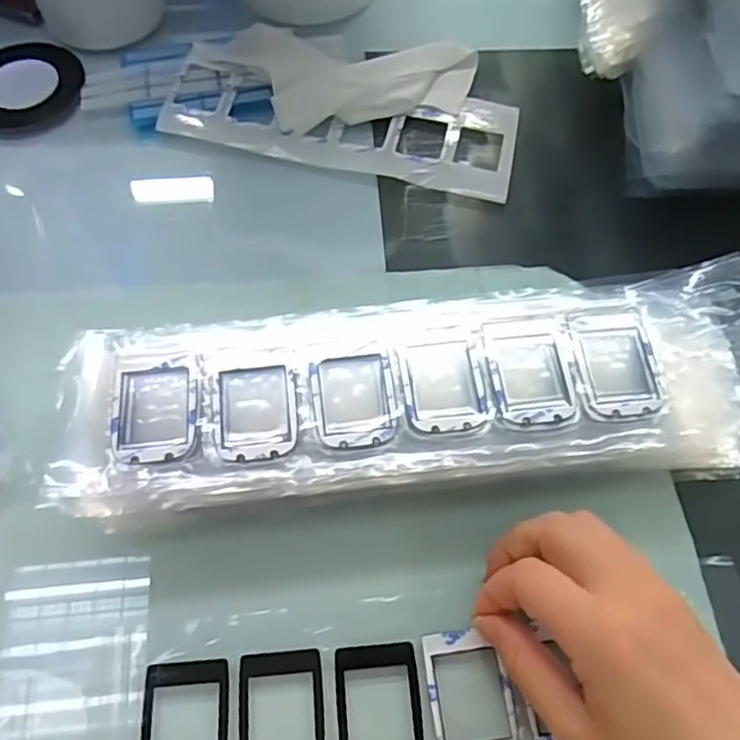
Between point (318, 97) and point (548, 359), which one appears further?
point (318, 97)

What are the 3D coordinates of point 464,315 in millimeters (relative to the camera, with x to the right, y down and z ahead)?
(44, -26, 298)

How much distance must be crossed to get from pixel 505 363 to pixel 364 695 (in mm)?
159

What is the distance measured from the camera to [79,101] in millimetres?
433

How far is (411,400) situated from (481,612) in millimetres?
97

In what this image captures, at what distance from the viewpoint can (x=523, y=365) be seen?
290mm

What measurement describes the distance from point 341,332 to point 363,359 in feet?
0.056

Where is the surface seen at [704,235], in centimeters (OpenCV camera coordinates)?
(22.3, -8.9, 42.2)

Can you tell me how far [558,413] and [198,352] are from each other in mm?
164

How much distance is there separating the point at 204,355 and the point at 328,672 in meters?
0.151

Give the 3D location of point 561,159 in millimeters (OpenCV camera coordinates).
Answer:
(153, -169, 508)

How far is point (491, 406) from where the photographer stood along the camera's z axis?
0.281m

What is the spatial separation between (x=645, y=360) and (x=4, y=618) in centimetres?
31.8

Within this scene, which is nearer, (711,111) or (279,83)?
(711,111)

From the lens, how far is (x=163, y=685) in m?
0.273

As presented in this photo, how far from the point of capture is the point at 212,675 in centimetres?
27.6

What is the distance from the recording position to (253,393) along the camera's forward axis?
0.280 meters

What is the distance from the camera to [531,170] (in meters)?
0.541

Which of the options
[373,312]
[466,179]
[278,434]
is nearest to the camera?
[278,434]

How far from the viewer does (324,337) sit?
0.294 metres

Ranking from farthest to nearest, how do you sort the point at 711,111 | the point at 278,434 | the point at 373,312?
the point at 711,111 → the point at 373,312 → the point at 278,434

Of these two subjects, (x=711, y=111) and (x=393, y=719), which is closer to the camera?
(x=393, y=719)

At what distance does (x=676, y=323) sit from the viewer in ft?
0.983
